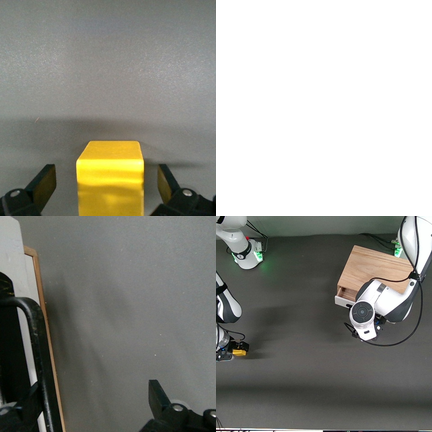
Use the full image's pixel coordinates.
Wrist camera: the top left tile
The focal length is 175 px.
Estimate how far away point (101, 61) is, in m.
0.168
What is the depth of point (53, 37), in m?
0.168
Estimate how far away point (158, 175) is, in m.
0.147
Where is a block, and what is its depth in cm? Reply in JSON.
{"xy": [109, 178], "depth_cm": 11.5}
